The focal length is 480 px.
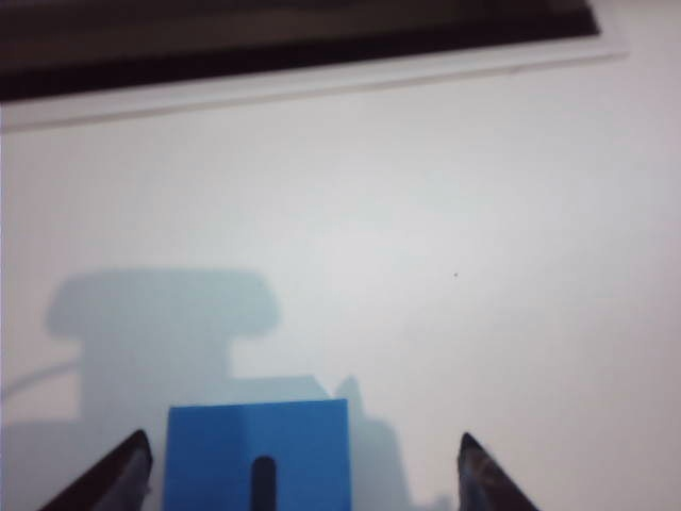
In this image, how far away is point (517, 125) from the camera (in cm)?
23.0

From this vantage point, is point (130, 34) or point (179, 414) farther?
point (130, 34)

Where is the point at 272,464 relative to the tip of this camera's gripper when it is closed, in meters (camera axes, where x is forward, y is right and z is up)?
(0.034, -0.011, -0.017)

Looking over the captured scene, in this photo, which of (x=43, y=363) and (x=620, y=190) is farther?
(x=620, y=190)

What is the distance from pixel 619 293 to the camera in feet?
0.675

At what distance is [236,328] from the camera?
189 millimetres

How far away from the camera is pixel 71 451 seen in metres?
0.171

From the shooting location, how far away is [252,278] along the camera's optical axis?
0.644ft

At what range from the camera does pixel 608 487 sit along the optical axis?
18.1 centimetres

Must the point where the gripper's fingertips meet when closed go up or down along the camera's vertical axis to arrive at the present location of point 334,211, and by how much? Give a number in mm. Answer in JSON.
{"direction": "up", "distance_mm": 58}

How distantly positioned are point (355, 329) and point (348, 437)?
2.49 inches

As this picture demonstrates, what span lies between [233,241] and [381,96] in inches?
3.87

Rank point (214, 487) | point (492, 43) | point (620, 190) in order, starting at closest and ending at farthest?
point (214, 487) → point (620, 190) → point (492, 43)

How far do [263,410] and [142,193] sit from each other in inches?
4.66

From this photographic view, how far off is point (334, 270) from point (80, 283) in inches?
3.93

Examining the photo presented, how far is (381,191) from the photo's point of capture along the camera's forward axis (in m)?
0.213

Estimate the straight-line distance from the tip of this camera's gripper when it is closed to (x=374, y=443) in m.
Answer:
0.092

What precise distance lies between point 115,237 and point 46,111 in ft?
0.230

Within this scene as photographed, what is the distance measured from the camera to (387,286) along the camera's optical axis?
0.654ft

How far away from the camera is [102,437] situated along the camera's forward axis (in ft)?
0.569

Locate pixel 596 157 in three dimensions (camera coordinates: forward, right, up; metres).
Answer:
(0.227, 0.115, 0.047)

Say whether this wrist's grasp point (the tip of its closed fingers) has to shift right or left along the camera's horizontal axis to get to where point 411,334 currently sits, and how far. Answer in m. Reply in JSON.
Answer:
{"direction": "right", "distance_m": 0.034}

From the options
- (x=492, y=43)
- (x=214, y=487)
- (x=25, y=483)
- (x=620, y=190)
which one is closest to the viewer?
(x=214, y=487)

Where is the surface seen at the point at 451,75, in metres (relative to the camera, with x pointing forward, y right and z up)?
(0.236, 0.050, 0.089)

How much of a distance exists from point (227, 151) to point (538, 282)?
14.6 cm

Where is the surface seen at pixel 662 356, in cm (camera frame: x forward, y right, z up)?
(19.8, 12.8, -4.1)

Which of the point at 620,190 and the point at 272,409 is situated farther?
the point at 620,190
